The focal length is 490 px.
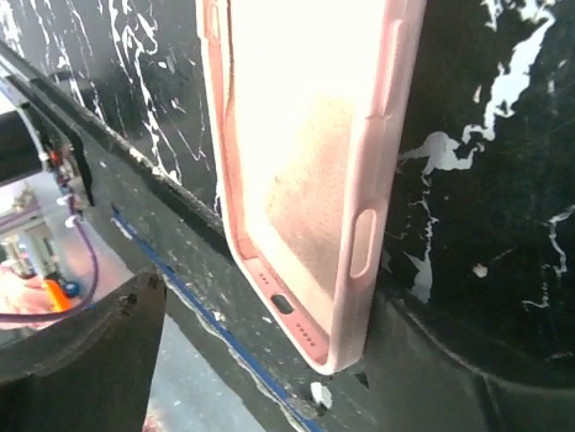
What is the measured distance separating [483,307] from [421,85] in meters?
0.06

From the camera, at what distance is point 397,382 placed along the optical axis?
10.8 cm

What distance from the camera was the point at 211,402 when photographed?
0.39 metres

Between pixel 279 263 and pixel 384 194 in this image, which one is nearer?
pixel 384 194

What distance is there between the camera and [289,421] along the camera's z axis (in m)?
0.26

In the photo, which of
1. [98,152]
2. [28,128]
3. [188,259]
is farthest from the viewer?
[28,128]

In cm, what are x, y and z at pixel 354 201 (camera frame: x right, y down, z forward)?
(1.3, -0.3, 9.7)

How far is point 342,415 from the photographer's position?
215 mm

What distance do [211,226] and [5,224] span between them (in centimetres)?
64.6

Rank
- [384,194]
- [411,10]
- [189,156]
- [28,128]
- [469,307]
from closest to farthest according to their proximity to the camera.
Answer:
[411,10], [384,194], [469,307], [189,156], [28,128]

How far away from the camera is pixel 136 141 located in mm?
267

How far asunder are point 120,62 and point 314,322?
0.553 ft

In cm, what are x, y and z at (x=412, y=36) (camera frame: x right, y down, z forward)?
(2.0, -2.9, 7.9)

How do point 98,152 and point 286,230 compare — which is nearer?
point 286,230

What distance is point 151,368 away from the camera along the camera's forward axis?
0.13 m

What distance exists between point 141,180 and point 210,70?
18.1 cm

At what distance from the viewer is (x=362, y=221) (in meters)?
0.10

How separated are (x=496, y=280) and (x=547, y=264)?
0.01m

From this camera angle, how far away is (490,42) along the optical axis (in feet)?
0.30

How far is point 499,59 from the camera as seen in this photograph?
0.09 metres

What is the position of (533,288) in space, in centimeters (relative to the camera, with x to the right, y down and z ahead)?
(5.3, 1.6, 10.7)

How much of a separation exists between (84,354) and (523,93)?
0.09 metres

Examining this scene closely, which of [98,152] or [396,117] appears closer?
[396,117]
